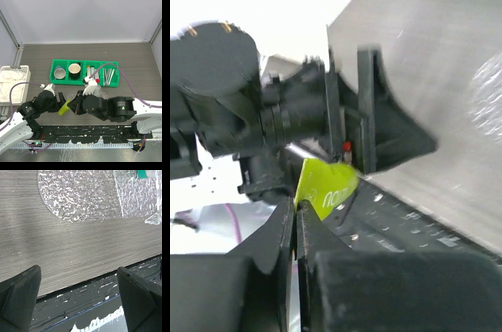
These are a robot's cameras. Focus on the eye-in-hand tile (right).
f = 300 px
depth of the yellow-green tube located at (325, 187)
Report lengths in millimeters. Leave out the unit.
156
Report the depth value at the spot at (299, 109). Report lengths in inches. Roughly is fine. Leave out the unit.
10
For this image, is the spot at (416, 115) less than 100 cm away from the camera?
yes
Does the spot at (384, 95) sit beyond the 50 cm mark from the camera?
no
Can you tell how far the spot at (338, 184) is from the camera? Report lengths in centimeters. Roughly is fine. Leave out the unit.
17
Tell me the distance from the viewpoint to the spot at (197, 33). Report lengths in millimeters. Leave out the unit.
174
